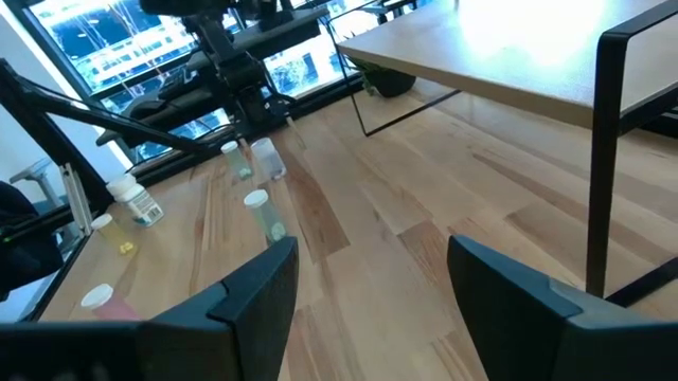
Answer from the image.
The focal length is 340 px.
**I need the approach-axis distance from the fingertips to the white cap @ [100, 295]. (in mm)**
173

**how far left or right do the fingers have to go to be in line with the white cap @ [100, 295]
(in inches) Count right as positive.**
-9.7

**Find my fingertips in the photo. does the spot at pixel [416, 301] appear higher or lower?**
lower

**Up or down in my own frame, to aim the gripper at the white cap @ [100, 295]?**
down

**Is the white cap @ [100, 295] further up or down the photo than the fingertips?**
down

